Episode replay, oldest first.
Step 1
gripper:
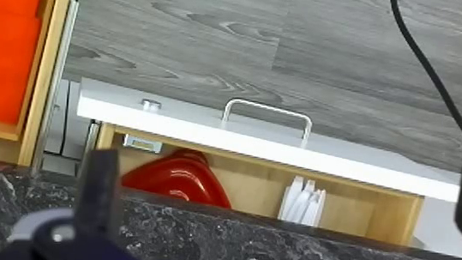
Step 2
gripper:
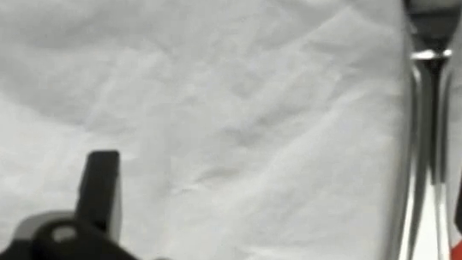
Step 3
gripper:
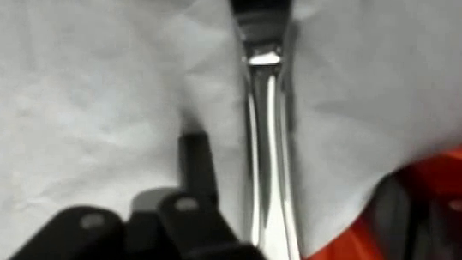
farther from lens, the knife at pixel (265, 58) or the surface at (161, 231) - The knife at pixel (265, 58)
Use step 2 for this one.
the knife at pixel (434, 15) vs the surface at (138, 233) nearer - The knife at pixel (434, 15)
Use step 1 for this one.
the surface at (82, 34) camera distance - 1.4 meters
